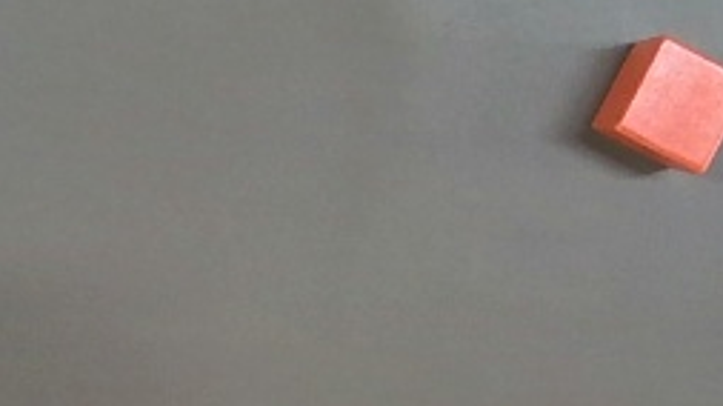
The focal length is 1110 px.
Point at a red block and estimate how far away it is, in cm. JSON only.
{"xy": [670, 104], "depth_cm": 51.7}
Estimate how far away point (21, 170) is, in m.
0.56
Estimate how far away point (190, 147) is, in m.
0.56
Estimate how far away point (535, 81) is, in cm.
56.1
